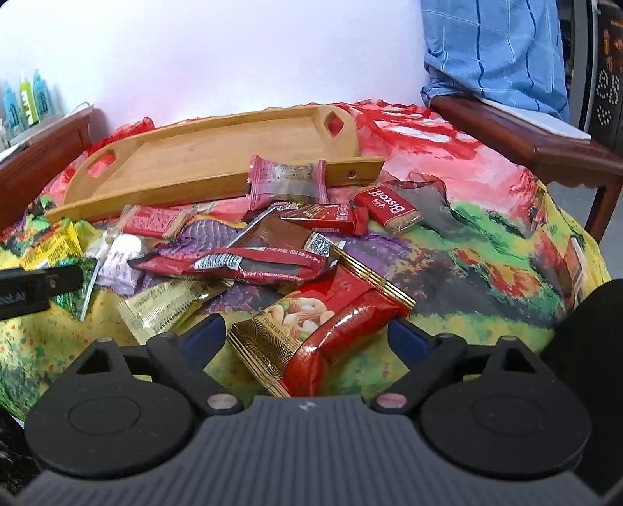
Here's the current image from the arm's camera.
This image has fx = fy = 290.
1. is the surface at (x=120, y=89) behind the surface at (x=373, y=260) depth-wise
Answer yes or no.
yes
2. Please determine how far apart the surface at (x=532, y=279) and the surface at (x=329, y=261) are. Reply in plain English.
Estimated: 6.5 inches.
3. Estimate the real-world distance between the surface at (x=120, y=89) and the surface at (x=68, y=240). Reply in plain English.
I'd say 26.0 inches.
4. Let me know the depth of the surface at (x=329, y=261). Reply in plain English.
It's roughly 6.0 inches from the lens.
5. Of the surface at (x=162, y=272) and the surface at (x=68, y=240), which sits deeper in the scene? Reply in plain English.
The farther one is the surface at (x=68, y=240).
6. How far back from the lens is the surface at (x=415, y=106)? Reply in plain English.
It's 25.7 inches away.
